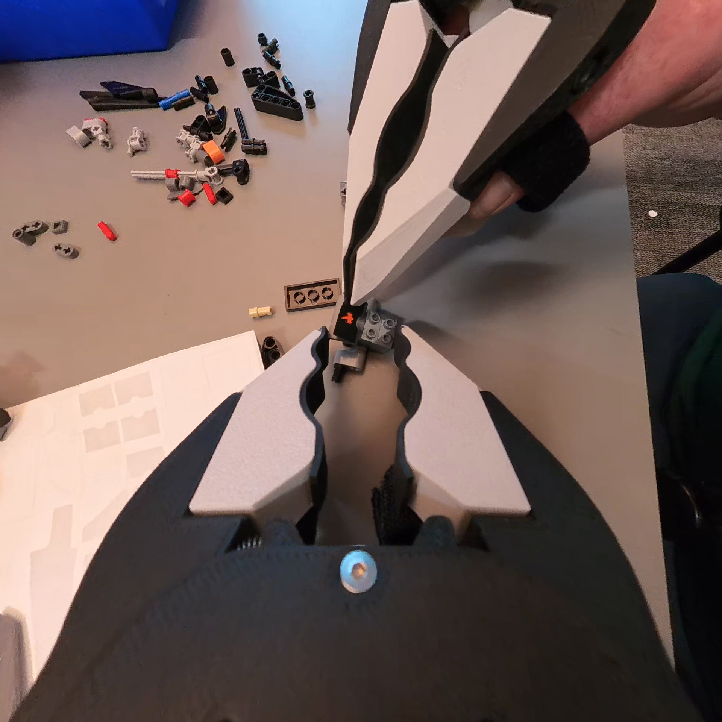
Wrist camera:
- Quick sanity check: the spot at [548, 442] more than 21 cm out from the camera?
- No.
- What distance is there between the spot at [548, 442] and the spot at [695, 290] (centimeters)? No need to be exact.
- Around 29 cm.
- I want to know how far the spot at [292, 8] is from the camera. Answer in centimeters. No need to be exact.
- That's 25 cm.
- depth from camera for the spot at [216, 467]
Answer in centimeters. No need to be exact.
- It's 7 cm away.
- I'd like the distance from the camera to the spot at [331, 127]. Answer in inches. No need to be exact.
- The spot at [331, 127] sits about 8 in away.
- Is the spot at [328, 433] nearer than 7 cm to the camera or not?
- No.
